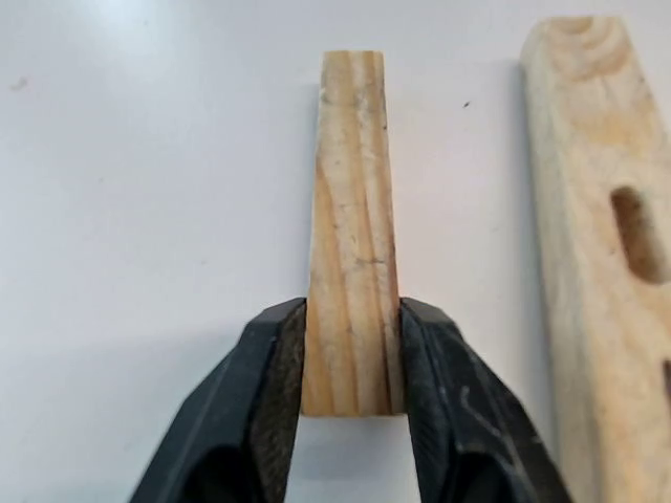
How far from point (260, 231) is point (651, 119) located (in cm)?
15.0

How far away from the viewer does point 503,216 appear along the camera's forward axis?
12.3 centimetres

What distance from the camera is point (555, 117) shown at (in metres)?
0.115

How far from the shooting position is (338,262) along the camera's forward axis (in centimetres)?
10.0

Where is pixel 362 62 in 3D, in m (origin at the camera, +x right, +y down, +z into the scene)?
(0.006, -0.084, 0.124)

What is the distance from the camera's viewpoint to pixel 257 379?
62 mm

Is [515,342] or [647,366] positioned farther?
[515,342]

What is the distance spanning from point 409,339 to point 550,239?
0.065 metres

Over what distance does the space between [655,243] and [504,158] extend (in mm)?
60

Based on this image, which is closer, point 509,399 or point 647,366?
point 509,399

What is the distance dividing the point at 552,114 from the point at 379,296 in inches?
3.70

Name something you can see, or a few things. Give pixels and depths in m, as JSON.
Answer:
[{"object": "crossbar", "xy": [350, 189], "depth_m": 0.108}]

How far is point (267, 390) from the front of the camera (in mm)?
62

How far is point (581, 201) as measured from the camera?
0.103m

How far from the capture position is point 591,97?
0.117 m

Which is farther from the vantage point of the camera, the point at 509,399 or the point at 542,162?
the point at 542,162

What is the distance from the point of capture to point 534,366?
0.105 metres

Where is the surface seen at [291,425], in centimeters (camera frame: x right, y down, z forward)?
(-1.3, 3.7, 7.8)
